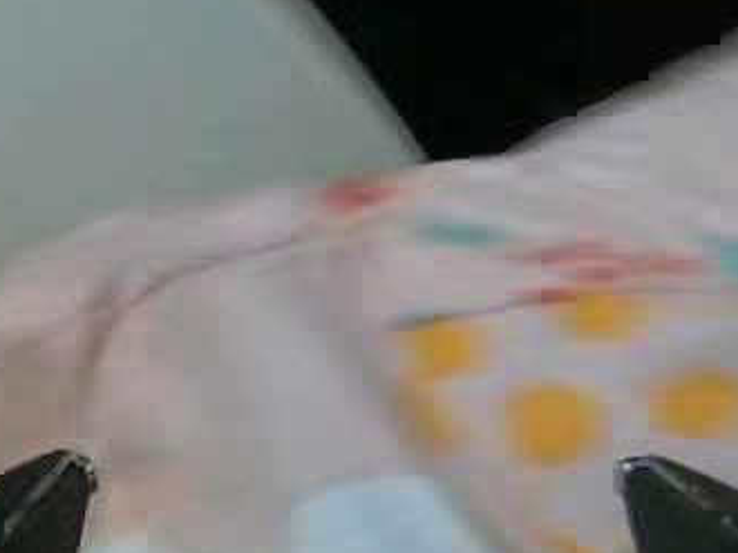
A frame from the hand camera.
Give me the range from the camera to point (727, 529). 8.9 cm
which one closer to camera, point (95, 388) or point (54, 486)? point (54, 486)
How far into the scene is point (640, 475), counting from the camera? 11.1 cm
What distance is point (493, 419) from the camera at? 15.2 cm
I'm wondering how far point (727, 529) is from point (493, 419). 6.4 cm
